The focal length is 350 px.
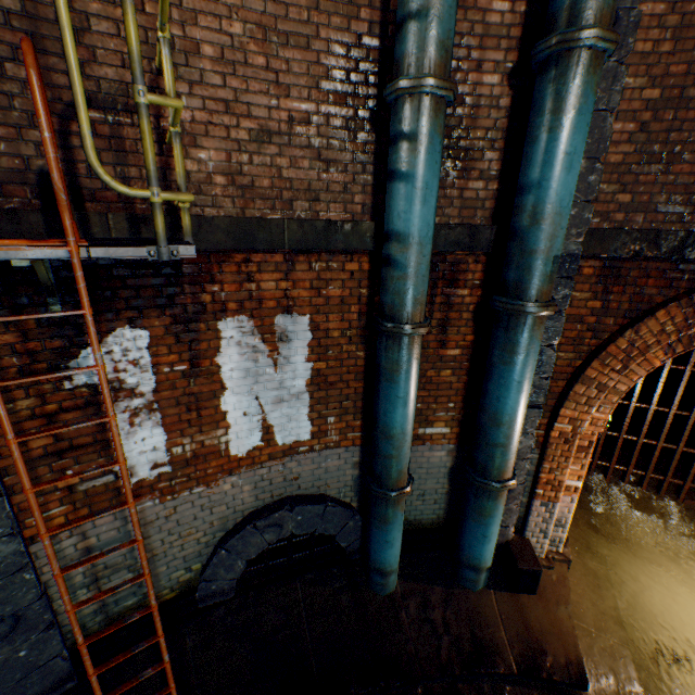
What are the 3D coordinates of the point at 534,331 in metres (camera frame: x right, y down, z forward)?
(1.90, -0.16, 3.53)

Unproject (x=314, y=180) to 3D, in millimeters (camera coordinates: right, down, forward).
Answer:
(-315, -1586, 3307)

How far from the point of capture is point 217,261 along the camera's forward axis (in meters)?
3.23

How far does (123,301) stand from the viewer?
297 centimetres

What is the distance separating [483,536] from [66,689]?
15.5ft

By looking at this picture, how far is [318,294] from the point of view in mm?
3684

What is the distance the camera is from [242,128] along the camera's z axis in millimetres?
2975

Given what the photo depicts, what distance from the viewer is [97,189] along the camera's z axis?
266 cm

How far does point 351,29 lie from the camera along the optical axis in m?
3.00

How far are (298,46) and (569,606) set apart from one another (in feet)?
23.1

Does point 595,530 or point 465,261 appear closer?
point 465,261

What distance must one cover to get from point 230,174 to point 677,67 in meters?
4.21

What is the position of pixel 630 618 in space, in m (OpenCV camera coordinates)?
(3.97, 3.81, 4.88)

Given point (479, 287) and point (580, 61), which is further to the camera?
point (479, 287)

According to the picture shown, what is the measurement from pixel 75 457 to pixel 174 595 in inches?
88.0

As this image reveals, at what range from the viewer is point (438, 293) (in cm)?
396

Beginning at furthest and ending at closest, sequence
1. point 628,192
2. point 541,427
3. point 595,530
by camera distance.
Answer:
point 595,530 > point 541,427 > point 628,192

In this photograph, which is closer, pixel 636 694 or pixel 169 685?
pixel 169 685

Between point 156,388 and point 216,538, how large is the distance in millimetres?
2093

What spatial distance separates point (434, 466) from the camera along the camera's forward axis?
4.79 meters

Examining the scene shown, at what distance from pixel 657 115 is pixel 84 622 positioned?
300 inches

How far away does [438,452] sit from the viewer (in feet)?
15.5

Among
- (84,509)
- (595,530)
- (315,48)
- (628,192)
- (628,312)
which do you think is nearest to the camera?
(315,48)
